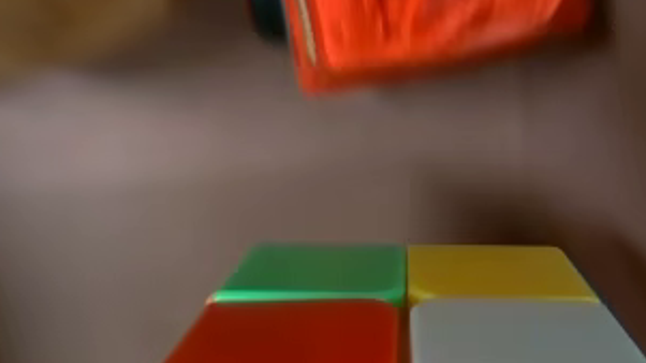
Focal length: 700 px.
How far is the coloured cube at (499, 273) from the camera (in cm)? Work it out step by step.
Real span ≈ 2.4 cm
Edges: (408, 273), (578, 273)
Apparent span = 578 - 408 = 170 px
Depth = focal length × real span / apparent span = 700 × 2.4 / 170 = 9.9 cm
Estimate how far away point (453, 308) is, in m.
0.086
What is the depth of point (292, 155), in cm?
17.5
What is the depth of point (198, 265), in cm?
17.6
